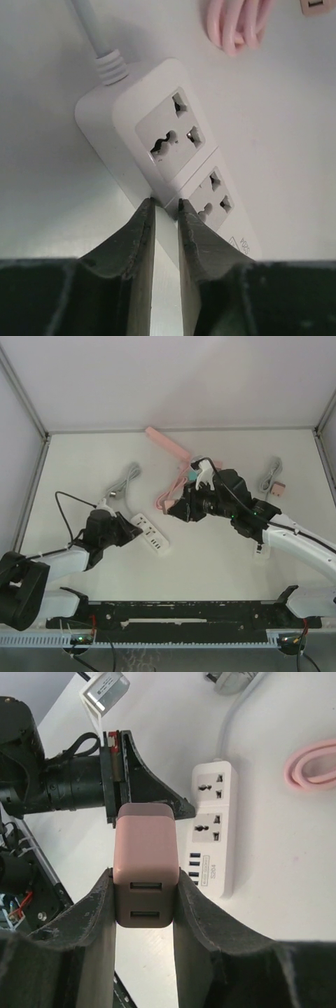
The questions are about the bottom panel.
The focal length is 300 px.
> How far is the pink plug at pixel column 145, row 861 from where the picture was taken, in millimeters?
Roughly 113 mm.
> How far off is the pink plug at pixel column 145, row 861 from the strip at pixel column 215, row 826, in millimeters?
Roughly 239 mm.
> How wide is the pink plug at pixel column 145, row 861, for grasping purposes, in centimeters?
Roughly 2.5 cm.
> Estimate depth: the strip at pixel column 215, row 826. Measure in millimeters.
Roughly 339 mm.
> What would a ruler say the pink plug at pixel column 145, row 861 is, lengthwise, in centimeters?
Roughly 5.5 cm.
